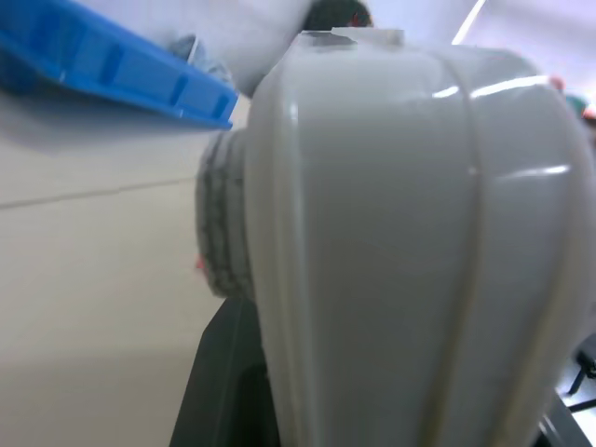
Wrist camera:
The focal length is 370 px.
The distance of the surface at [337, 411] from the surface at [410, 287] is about 2cm.
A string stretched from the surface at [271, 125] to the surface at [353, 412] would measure 4cm.
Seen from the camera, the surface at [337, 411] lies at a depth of 5cm.
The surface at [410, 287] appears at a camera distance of 5cm.
